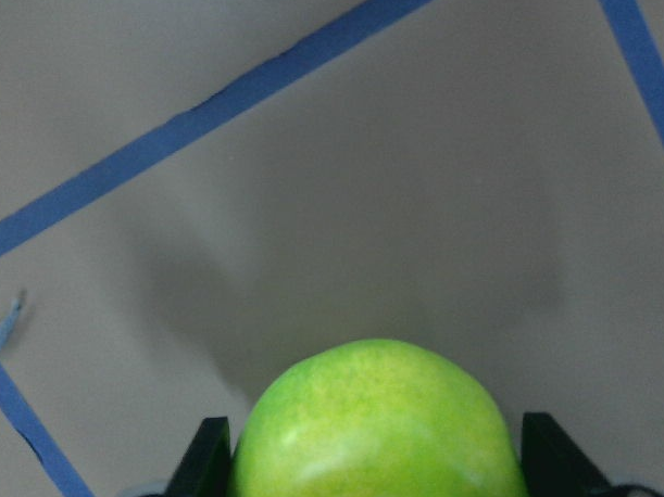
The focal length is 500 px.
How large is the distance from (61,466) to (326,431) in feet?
0.38

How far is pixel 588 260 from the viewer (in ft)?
0.56

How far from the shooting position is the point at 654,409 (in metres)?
0.18

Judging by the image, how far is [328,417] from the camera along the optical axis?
5.30 inches

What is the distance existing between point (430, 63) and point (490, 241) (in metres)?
0.06

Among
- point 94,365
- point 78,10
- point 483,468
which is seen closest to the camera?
point 483,468

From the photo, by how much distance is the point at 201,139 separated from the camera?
0.540 ft

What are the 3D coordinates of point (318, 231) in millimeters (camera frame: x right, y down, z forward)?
(-4, -6, 169)

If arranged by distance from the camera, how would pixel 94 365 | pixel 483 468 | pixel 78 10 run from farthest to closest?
1. pixel 94 365
2. pixel 78 10
3. pixel 483 468

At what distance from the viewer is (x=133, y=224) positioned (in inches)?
6.68

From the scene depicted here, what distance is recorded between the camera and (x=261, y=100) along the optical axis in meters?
0.16

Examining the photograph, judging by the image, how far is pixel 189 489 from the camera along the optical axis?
112 millimetres

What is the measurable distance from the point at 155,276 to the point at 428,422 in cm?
10.1

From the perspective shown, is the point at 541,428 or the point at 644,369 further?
the point at 644,369

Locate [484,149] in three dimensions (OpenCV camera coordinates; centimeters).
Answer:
(5.0, -3.2, 16.4)

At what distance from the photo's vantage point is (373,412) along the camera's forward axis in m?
0.13

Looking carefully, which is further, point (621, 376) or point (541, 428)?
point (621, 376)

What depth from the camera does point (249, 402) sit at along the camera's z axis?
180 millimetres

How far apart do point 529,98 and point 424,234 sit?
5.5 centimetres

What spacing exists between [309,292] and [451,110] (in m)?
0.08

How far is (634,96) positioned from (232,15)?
0.427ft

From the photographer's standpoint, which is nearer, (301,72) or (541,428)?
(541,428)

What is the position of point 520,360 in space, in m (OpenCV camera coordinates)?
(0.066, 0.039, 0.176)
